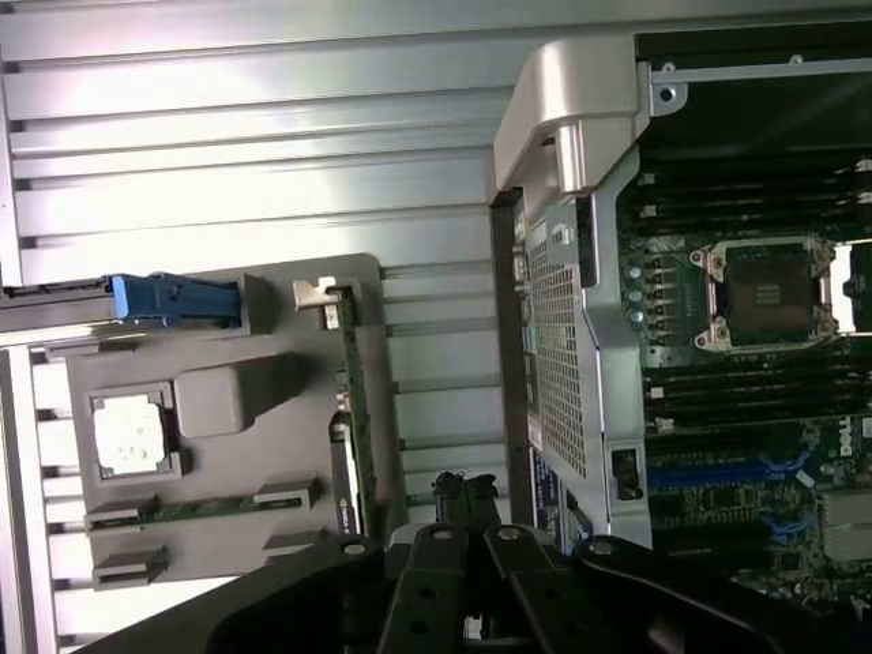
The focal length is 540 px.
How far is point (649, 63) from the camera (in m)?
0.203
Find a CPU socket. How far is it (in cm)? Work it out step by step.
Location: (767, 285)
Endpoints: (706, 297), (832, 291)
Size in the image = √((832 − 706)² + (297 − 291)²) = 126 px
Physical size ≈ 8.3 cm
Distance = focal length × physical size / size in the image = 540 × 8.3 / 126 = 35.6 cm
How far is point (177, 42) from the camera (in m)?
0.366
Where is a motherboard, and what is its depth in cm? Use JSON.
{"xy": [745, 252], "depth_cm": 35.5}
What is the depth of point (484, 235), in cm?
36.9
